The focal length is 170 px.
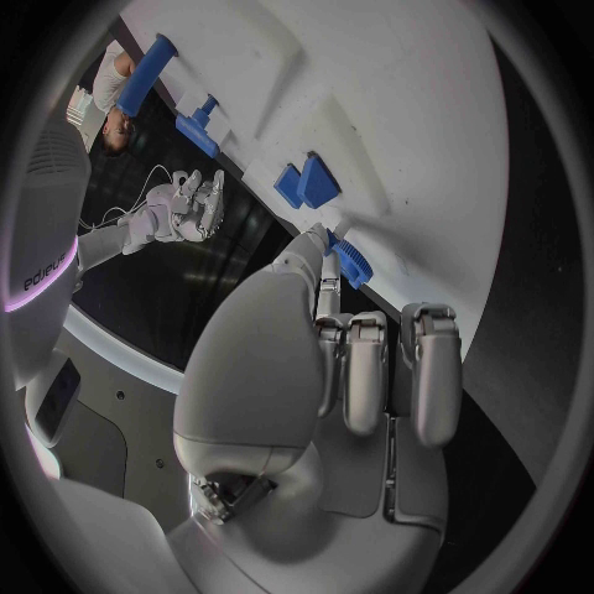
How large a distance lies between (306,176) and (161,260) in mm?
1492

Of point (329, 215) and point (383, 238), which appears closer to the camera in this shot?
point (383, 238)

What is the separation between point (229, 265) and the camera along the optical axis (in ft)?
4.260

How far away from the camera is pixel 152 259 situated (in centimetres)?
103.1

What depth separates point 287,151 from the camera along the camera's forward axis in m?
0.088

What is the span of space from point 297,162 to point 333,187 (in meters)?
0.031

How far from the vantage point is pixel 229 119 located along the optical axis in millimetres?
100

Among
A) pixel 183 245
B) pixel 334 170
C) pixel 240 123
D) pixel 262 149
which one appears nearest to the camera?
pixel 334 170

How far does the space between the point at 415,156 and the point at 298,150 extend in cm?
6.2

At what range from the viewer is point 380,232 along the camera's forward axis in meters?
0.100

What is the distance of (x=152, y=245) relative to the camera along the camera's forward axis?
0.996 meters

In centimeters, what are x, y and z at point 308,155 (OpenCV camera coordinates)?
(0.5, -6.1, 7.6)

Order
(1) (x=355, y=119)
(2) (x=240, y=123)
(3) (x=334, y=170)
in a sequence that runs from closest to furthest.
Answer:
1. (1) (x=355, y=119)
2. (3) (x=334, y=170)
3. (2) (x=240, y=123)

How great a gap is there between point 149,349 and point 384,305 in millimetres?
1932

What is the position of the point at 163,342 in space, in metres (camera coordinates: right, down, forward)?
(-1.287, 0.328, 1.285)

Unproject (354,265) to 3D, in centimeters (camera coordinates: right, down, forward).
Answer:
(6.2, -3.0, 17.9)

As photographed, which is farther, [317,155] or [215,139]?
[215,139]

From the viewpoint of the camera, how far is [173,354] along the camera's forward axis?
1369 mm

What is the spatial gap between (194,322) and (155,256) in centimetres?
57.7

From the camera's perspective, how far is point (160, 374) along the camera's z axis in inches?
47.12

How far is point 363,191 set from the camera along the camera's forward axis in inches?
2.67

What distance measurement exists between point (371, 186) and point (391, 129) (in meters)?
0.027
